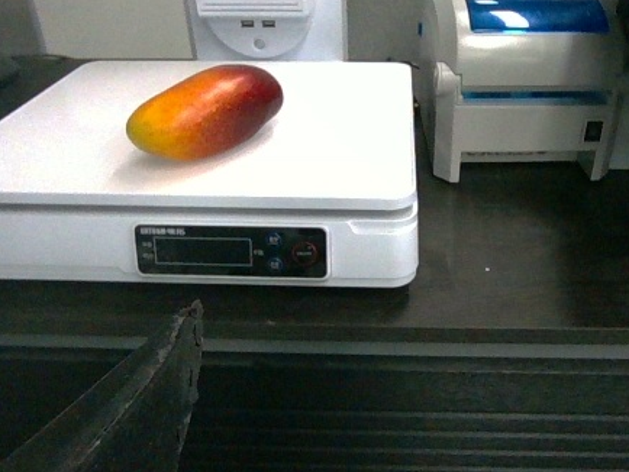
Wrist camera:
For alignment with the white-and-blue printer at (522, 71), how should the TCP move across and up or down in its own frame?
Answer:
right: 4.3 inches; down: 3.8 inches
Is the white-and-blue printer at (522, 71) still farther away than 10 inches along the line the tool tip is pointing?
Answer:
yes
